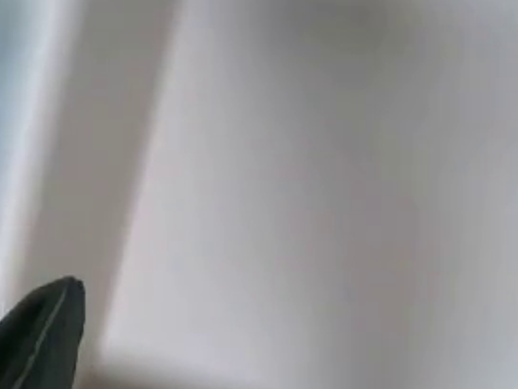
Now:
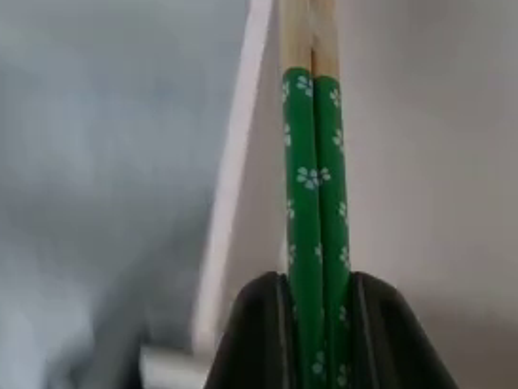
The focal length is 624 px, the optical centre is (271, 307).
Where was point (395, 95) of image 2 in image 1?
[270, 154]
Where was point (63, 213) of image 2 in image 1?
out of view
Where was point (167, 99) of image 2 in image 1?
out of view
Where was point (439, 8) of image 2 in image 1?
[334, 45]
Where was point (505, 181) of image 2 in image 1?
[402, 283]
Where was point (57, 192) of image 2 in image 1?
out of view
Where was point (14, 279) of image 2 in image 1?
out of view
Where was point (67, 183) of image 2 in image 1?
out of view
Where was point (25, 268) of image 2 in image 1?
out of view
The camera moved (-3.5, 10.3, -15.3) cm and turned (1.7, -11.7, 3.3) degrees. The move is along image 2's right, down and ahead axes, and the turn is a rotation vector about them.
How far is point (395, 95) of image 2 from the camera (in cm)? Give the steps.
In image 1: (270, 154)
Lens distortion: small
With the camera's turn undone = (270, 154) rotated by (-1.7, 11.7, -3.3) degrees = (390, 167)
Disparity in y = 167 - 95 = 72 px
Pixels from centre = 167 - 307 = -140 px
Depth = (focal length * move down - pixels from centre * move ahead) / disparity = (624 * 10.3 - (-140) * (-15.3)) / 72 = (6427.2 - 2142) / 72 = 4285.2 / 72 = 59.5 cm
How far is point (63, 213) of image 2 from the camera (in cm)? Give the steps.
In image 1: out of view, so can't triangulate
Depth by eye ≈ 111.1 cm
